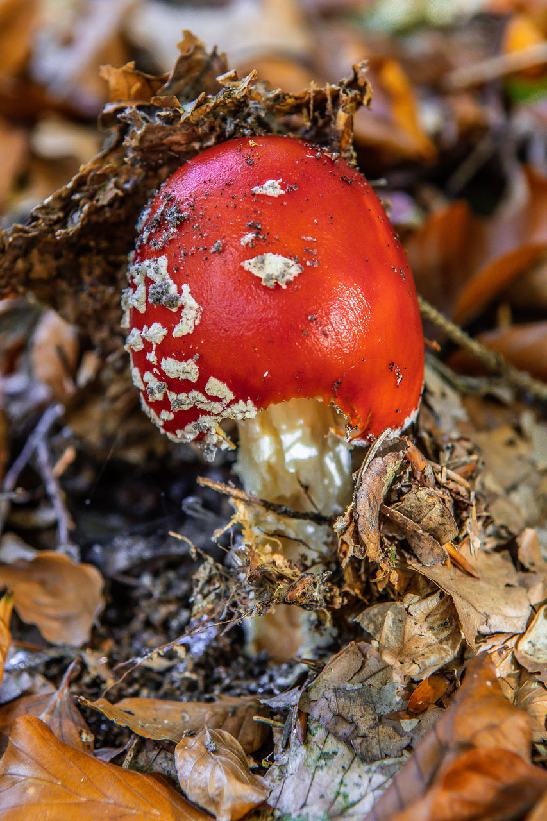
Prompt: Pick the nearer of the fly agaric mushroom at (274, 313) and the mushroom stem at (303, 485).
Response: fly agaric mushroom

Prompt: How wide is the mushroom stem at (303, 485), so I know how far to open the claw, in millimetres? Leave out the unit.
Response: 22

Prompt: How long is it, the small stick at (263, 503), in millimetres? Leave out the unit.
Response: 29

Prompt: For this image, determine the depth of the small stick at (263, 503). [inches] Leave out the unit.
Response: 6.8

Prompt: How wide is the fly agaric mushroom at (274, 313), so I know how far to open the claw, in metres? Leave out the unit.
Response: 0.054

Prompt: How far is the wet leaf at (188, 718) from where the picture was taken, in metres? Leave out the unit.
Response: 0.165

